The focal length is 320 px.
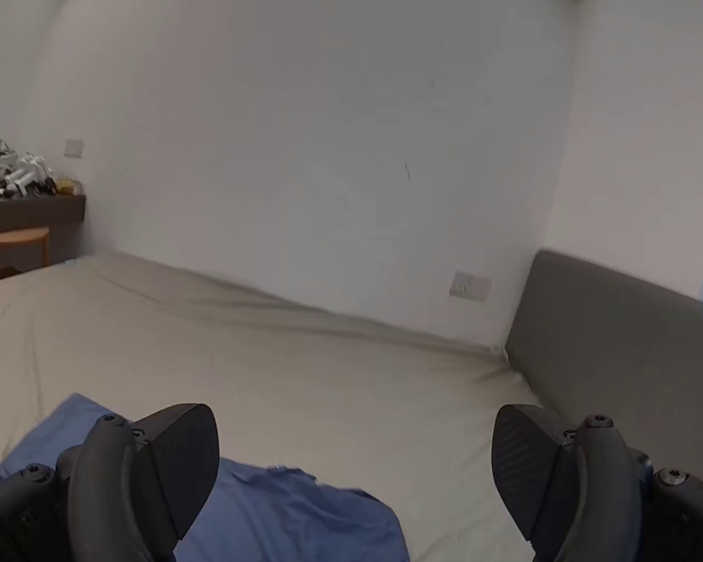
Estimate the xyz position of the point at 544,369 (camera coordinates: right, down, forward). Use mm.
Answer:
(699, 330, 986)

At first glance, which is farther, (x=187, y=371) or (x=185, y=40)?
(x=185, y=40)

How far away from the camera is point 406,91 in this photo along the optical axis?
1131 mm

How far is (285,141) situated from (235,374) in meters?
0.93

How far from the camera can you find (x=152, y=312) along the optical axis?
3.021 ft

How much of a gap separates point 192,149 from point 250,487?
4.341 ft

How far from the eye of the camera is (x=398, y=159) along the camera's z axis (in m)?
1.21

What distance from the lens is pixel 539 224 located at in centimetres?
123.3

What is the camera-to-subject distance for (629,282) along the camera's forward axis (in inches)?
26.39

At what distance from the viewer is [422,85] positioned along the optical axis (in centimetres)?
112.1

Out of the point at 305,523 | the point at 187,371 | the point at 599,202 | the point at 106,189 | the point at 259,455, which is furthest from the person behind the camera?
the point at 106,189

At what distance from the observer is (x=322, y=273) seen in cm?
133.2

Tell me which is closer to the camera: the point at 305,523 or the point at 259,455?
the point at 305,523

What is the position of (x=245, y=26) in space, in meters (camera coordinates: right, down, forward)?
(-0.487, -1.139, 1.067)

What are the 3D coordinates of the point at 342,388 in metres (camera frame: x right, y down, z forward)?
(-0.025, 0.295, 0.836)

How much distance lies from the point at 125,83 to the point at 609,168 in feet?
7.22

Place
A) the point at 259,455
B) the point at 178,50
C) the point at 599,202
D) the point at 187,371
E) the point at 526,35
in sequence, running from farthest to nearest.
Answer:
the point at 178,50, the point at 526,35, the point at 599,202, the point at 187,371, the point at 259,455

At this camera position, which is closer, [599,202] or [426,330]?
[599,202]

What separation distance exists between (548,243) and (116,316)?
5.500ft

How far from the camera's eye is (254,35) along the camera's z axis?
108.0 centimetres

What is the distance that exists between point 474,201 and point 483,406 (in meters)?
0.81

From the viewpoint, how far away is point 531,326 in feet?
3.75

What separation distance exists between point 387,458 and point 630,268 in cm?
88.9
